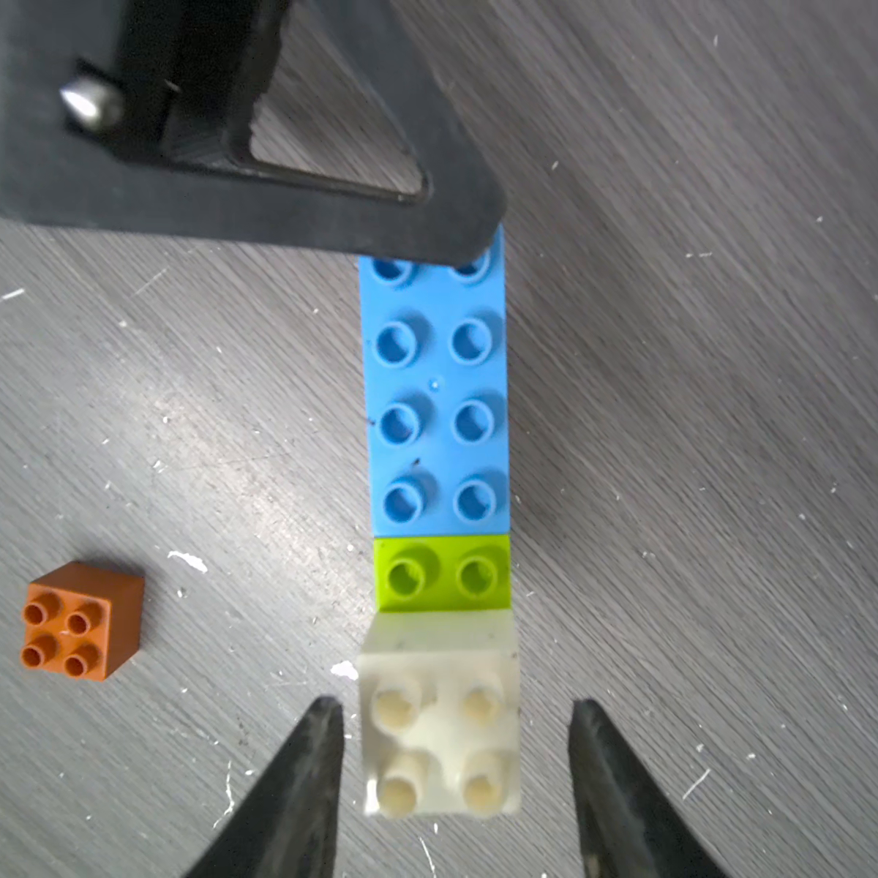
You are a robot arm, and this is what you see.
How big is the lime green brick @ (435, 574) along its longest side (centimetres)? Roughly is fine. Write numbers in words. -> three centimetres
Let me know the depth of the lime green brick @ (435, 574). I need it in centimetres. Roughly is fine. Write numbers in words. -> eleven centimetres
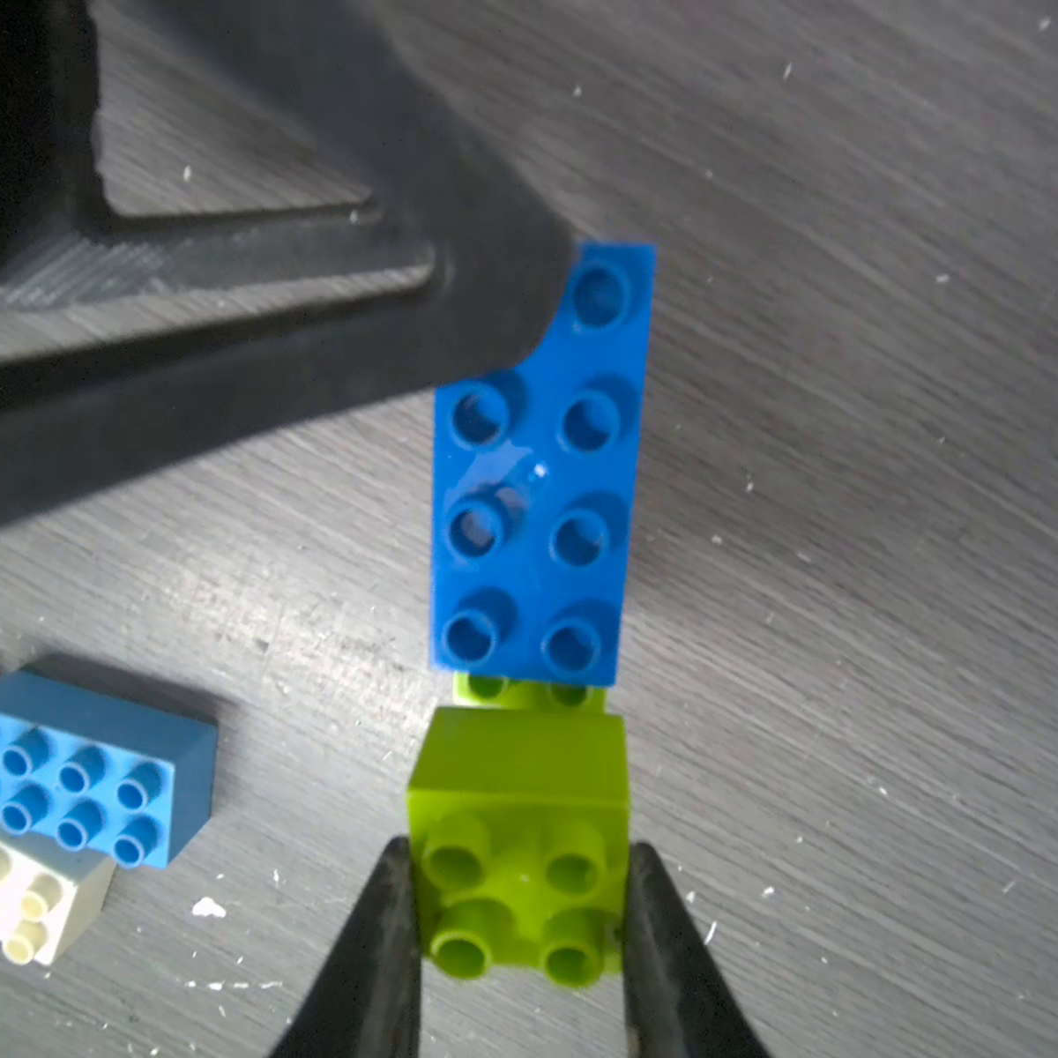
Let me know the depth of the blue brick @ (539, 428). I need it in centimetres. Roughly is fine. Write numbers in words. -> nine centimetres
